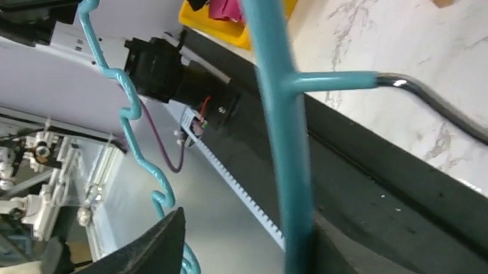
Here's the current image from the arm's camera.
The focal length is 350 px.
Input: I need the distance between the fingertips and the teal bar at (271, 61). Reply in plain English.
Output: Approximately 78 millimetres.
